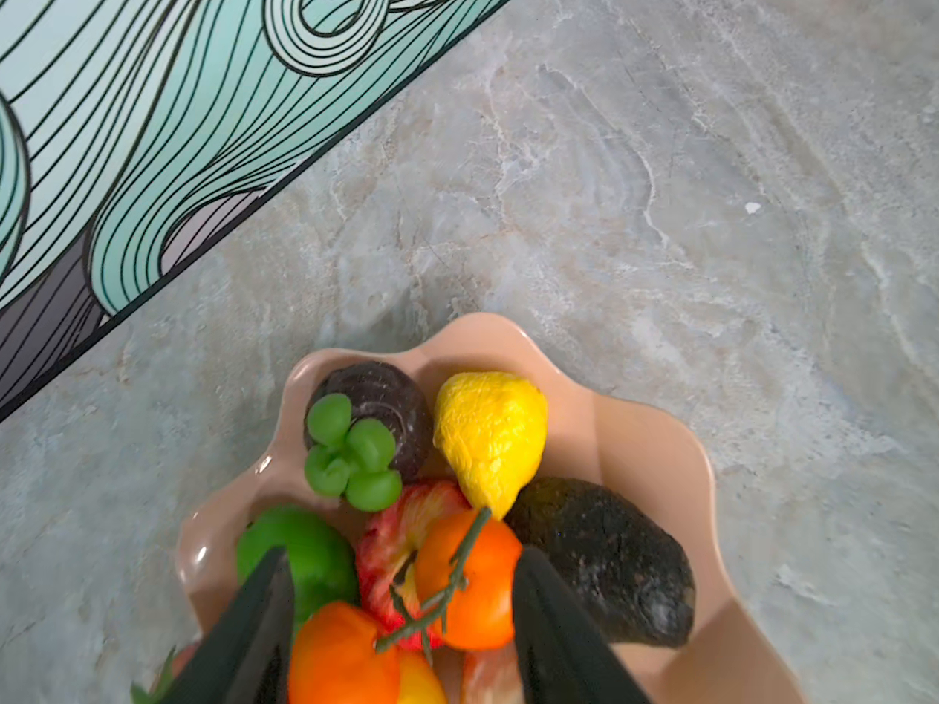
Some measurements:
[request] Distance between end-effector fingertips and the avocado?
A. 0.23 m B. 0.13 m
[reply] B. 0.13 m
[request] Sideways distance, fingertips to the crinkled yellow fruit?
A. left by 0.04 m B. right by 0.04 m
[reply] B. right by 0.04 m
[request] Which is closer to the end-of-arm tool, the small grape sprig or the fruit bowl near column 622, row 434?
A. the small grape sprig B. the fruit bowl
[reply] A. the small grape sprig
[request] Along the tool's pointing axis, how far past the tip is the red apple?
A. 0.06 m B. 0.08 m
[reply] B. 0.08 m
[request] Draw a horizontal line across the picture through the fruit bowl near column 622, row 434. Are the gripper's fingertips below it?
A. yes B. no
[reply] A. yes
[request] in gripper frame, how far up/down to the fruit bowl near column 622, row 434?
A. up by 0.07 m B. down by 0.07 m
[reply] B. down by 0.07 m
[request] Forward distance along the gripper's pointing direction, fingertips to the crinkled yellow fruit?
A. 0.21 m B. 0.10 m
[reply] B. 0.10 m
